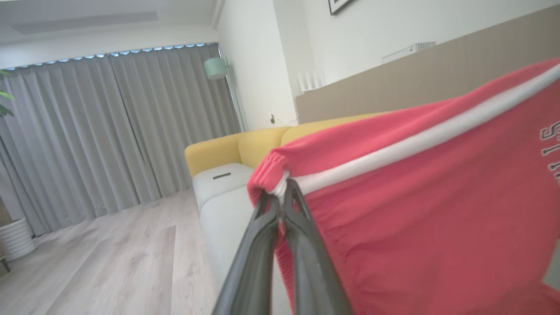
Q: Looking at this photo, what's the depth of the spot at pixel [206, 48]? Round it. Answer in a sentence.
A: Relative to the camera, the spot at pixel [206, 48] sits at a depth of 3.3 m.
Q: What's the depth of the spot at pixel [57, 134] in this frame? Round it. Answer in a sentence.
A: The spot at pixel [57, 134] sits 2.6 m from the camera.
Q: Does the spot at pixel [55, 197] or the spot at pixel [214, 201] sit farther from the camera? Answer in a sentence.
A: Of the spot at pixel [55, 197] and the spot at pixel [214, 201], the more distant from the viewpoint is the spot at pixel [55, 197].
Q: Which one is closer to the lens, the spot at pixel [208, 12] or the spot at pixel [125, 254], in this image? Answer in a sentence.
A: In the depth comparison of the spot at pixel [208, 12] and the spot at pixel [125, 254], the closer one is the spot at pixel [125, 254].
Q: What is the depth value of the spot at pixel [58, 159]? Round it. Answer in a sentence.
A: The spot at pixel [58, 159] lies at roughly 2.6 m from the camera.
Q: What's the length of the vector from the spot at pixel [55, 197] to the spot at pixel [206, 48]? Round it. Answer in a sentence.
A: The distance from the spot at pixel [55, 197] to the spot at pixel [206, 48] is 2.9 m.
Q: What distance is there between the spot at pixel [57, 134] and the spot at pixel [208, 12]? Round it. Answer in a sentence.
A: As the crow flies, the spot at pixel [57, 134] to the spot at pixel [208, 12] is 2.5 m.
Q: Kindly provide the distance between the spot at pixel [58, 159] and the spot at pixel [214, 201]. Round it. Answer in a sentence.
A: Measured in 3D, the distance from the spot at pixel [58, 159] to the spot at pixel [214, 201] is 2.8 m.
